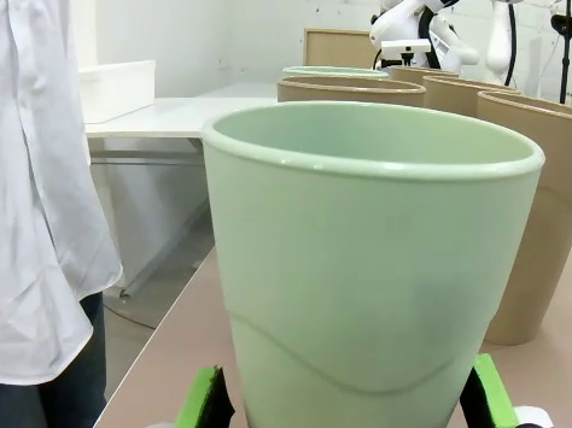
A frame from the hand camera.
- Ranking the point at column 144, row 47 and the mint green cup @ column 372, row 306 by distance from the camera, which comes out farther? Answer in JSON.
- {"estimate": "point at column 144, row 47"}
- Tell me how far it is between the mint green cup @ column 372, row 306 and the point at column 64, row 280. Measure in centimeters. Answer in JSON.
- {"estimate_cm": 43.2}
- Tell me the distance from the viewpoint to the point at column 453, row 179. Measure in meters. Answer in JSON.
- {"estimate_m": 0.061}
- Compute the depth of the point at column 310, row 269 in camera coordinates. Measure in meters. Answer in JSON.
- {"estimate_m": 0.071}
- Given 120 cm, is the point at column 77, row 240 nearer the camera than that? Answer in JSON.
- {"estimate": true}
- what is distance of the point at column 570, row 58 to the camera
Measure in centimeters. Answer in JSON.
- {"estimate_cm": 274.0}
